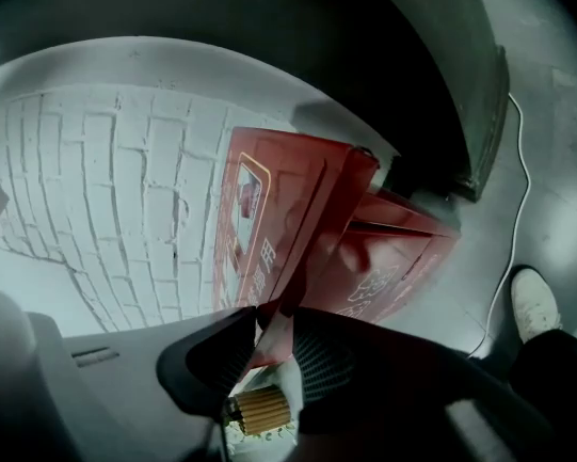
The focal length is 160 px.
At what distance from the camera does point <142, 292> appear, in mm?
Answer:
350 mm.
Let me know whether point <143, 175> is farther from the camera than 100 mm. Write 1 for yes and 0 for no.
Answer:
1
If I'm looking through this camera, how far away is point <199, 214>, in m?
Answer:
0.323 m.
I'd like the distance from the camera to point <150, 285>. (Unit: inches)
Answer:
13.9 in.
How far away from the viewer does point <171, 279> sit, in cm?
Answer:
37.5 cm.
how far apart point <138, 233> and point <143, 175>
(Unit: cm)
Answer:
13.1 cm.
